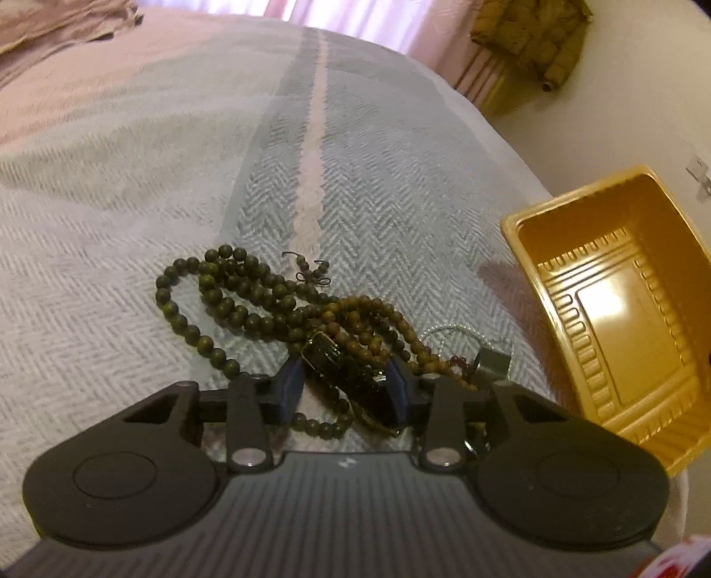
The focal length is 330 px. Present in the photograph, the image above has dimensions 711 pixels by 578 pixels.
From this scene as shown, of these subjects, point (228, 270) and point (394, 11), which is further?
point (394, 11)

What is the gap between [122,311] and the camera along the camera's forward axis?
139mm

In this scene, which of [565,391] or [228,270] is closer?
[228,270]

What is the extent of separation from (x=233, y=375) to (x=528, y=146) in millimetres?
1994

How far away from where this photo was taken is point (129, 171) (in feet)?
0.68

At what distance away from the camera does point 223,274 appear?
175mm

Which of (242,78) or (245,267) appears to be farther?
(242,78)

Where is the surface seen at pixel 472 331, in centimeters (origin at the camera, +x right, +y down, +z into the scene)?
(9.8, 3.9, 24.1)

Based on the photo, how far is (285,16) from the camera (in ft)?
4.01

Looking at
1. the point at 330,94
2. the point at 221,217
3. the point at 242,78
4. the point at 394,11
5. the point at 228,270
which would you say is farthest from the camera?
the point at 394,11

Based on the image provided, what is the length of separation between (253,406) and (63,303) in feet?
0.43

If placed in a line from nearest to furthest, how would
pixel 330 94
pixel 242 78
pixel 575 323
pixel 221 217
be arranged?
pixel 221 217, pixel 575 323, pixel 242 78, pixel 330 94

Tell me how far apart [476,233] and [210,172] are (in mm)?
272

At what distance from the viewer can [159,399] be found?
3.14 inches

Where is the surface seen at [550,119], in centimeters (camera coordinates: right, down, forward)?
(114.2, -90.2, 141.7)

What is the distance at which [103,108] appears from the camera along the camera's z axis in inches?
9.69

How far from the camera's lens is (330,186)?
0.955 ft

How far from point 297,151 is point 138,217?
6.98 inches

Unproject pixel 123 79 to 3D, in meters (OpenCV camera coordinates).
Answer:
(-0.299, -0.270, 0.302)

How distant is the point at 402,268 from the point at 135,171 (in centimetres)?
22.9

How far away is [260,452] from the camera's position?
2.41 inches

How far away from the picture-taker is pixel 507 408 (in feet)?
0.25

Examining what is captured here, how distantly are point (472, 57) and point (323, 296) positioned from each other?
6.413ft
